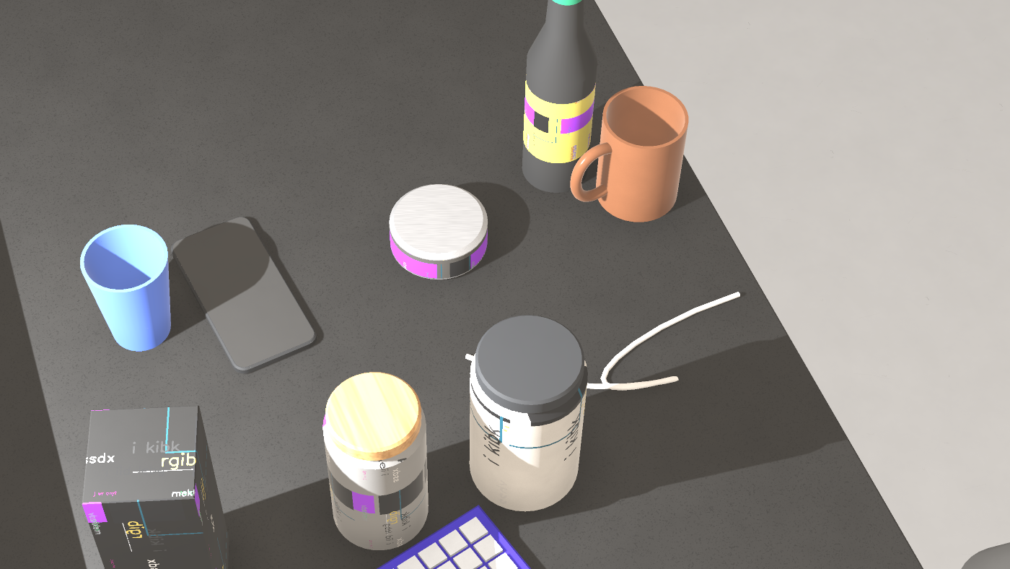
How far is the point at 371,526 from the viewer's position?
125.9 cm

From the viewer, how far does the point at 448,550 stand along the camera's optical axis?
1277 mm

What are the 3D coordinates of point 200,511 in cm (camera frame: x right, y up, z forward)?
(-20.4, -15.2, 113.0)

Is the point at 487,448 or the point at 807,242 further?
the point at 807,242

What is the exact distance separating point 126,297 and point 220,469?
0.15 metres

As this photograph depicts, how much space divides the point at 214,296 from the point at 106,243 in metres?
0.11

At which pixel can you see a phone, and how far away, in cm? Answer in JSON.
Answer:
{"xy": [243, 294], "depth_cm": 143.0}

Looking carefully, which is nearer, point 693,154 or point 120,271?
point 120,271

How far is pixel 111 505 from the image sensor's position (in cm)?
110.4

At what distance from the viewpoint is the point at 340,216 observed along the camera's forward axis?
4.907 feet

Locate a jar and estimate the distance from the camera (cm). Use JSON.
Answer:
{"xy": [527, 412], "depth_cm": 120.6}

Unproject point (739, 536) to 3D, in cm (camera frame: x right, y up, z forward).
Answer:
(18.2, -19.6, 130.8)

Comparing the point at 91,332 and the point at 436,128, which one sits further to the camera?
the point at 436,128

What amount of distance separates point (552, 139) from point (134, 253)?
0.37 meters

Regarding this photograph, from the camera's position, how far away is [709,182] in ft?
8.32

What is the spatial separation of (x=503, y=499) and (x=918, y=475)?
108.2 cm

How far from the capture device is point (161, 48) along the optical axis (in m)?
1.62

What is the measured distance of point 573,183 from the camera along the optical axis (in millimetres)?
1452

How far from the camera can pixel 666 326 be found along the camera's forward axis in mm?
1426
